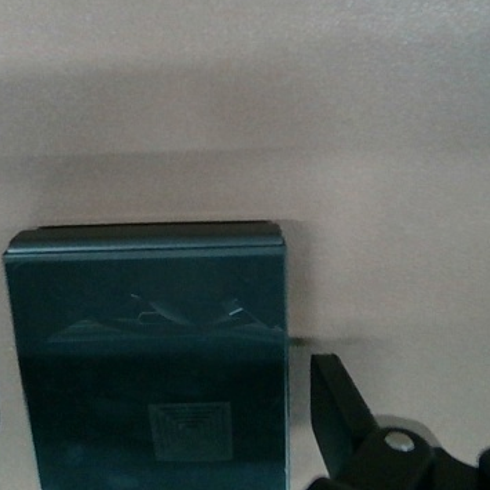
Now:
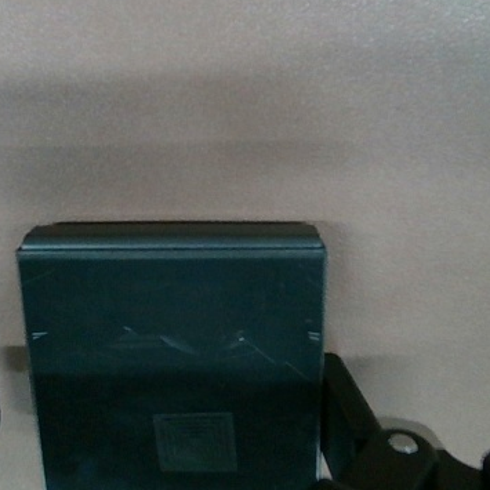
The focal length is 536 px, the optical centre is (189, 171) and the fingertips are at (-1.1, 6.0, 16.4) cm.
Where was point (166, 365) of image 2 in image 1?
[147, 357]
